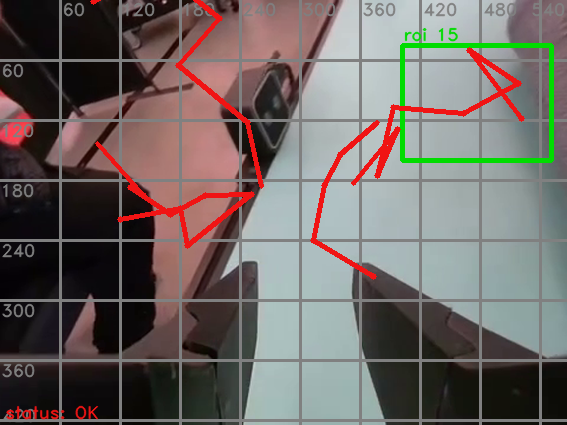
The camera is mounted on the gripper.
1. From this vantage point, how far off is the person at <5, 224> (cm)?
about 66.5cm
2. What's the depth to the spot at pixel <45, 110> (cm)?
about 204.9cm
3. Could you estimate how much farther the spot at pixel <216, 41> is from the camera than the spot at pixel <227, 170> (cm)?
about 83.5cm
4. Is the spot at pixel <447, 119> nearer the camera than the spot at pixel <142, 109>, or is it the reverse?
the spot at pixel <447, 119>
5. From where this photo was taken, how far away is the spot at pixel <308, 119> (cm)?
about 30.4cm
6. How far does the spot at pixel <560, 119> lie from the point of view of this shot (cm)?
about 20.4cm
